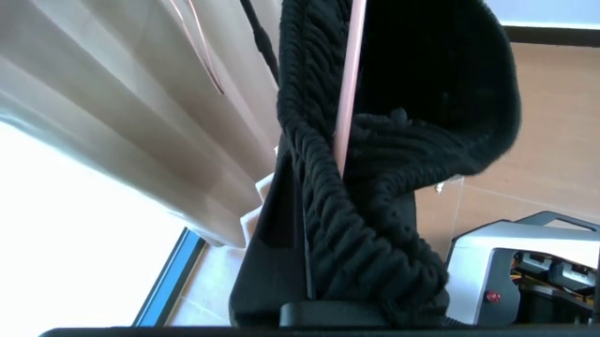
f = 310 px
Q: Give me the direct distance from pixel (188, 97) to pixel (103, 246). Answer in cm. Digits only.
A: 59.7
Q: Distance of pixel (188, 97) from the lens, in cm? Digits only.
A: 92.9
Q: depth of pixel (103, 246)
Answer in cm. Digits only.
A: 104.2
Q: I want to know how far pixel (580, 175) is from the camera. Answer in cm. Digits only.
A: 111.5
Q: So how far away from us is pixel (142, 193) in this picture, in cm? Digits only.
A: 76.2
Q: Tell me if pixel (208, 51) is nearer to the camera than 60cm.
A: No.
